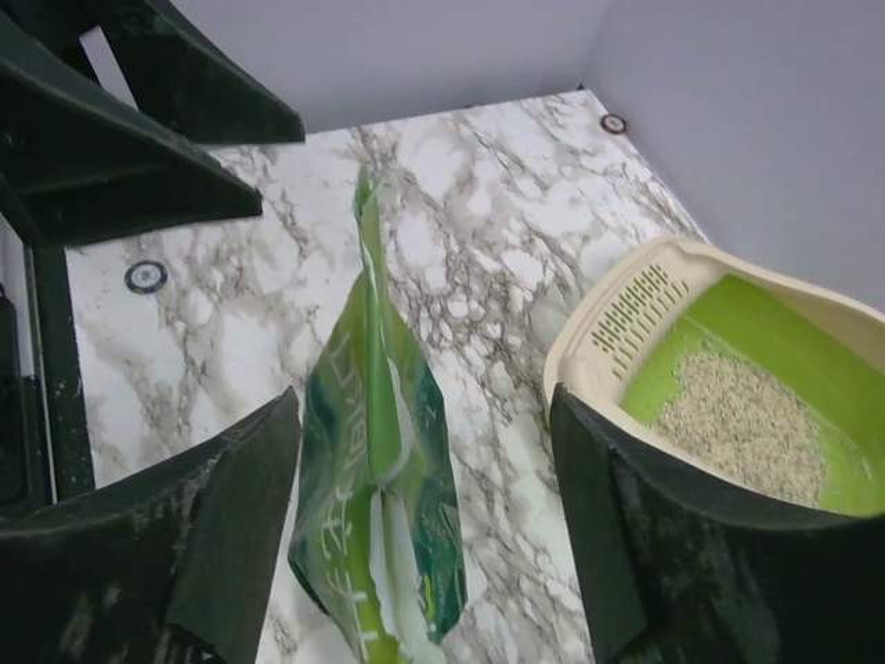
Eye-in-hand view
<question>Left or right: which way does the litter box at <681, 296> travel to reach the green bag at <376, 556> in this shot?
A: right
B: left</question>
<answer>B: left</answer>
<question>Camera-relative depth: does the green bag at <376, 556> move closer or farther to get to the litter box at <681, 296>?
A: closer
B: farther</question>
<answer>B: farther</answer>
<question>The green bag at <376, 556> is the goal: which vertical direction on screen gets the litter box at <681, 296> there?
A: down
B: up</question>
<answer>A: down</answer>
